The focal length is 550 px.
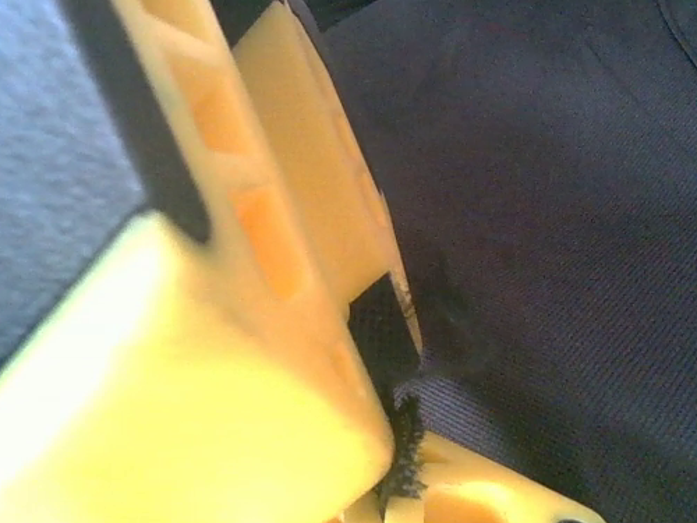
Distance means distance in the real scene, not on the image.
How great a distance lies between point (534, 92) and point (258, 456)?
177 mm

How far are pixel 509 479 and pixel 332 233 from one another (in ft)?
0.143

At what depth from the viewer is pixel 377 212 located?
0.096 metres

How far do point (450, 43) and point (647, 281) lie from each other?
0.378 ft

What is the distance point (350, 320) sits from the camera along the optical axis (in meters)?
0.088

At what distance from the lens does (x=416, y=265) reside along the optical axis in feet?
0.553

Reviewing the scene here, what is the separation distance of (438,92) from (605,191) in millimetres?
69

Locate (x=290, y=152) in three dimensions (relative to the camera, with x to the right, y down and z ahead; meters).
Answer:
(-0.009, -0.017, 0.087)

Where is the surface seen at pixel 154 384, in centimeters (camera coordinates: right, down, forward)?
(-1.3, 0.8, 3.8)

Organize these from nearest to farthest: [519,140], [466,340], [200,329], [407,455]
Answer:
[200,329] → [407,455] → [466,340] → [519,140]

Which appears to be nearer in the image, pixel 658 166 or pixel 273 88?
pixel 273 88

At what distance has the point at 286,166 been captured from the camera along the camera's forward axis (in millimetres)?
87

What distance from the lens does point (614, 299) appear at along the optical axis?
146mm

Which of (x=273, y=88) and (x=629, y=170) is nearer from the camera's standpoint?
(x=273, y=88)

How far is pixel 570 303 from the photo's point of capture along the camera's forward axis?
149mm

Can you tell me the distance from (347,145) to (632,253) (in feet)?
0.327

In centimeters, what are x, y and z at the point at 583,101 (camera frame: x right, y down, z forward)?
(8.0, -5.5, 18.4)

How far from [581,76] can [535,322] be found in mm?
98

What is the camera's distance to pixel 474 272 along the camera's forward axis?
162mm

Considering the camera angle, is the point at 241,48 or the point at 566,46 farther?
the point at 566,46

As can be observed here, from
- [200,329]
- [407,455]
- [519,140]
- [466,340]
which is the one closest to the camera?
[200,329]

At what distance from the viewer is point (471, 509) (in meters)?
0.070

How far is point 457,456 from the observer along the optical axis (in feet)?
0.258
